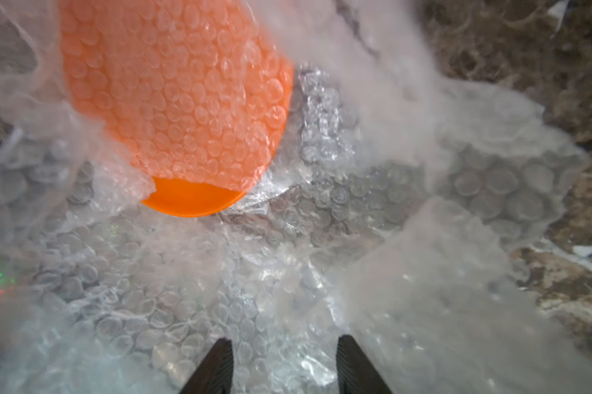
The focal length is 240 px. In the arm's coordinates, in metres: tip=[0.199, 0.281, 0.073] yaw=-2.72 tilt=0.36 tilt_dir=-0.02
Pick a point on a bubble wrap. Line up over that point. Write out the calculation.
Bubble wrap: at (377, 227)
Going straight down, the gripper lands at: (318, 267)
Error right in the image ~ 0.031 m
Error up in the image ~ 0.030 m
Image right, in the arm's axes = (cos(yaw), sin(yaw)) = (cos(-2.72), sin(-2.72)) = (-0.912, -0.409)
Image up, in the arm's axes = (-sin(yaw), cos(yaw)) = (0.409, -0.912)
Move = error right * image right + error up * image up = 0.031 * (-0.912, -0.409) + 0.030 * (0.409, -0.912) = (-0.016, -0.040) m
New position = tip + move = (0.199, 0.281) + (-0.016, -0.040) = (0.183, 0.241) m
Distance to move = sqrt((-0.016)**2 + (-0.040)**2) = 0.043 m
Lined up before moving (within 0.02 m)? 0.043 >= 0.02, so no
